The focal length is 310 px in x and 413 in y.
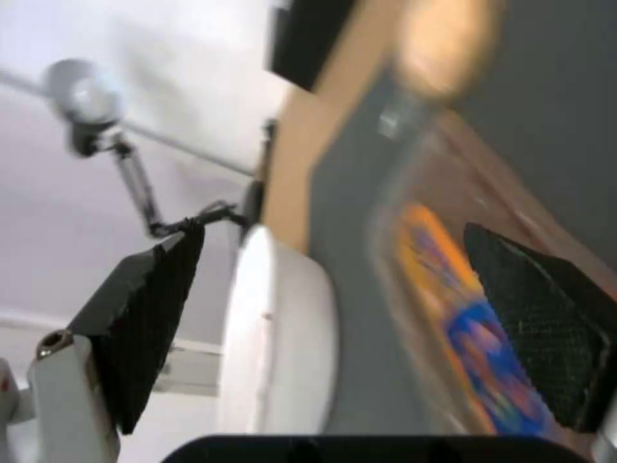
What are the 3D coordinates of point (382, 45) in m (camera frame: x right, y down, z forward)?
(0.092, -0.175, 0.391)

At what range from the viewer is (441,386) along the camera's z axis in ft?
0.73

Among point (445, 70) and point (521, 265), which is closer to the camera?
point (521, 265)

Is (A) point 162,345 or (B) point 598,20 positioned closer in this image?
(A) point 162,345

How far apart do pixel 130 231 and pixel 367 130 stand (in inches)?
33.31

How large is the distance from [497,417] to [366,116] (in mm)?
287

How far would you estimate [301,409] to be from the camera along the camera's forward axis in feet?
1.11

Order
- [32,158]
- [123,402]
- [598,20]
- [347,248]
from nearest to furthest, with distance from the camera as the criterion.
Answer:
[123,402] → [598,20] → [347,248] → [32,158]

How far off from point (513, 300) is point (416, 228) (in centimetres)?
17.7

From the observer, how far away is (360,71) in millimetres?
436

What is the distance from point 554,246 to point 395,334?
13.1 centimetres

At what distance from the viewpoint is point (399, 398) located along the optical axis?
256 millimetres

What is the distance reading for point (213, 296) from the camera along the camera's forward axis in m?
1.01

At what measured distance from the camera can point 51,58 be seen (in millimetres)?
774

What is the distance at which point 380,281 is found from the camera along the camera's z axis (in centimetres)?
30.0

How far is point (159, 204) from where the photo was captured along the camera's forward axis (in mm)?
1007

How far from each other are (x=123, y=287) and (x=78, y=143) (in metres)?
0.75

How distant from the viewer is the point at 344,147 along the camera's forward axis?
43.4 cm

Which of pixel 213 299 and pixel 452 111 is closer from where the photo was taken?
pixel 452 111

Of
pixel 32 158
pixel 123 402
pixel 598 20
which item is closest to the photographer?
pixel 123 402

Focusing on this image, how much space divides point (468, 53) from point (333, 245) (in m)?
0.22

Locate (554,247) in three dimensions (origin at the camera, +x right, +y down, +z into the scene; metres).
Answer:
(0.138, 0.007, 0.174)

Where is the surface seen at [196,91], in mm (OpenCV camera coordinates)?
(-312, -290, 863)
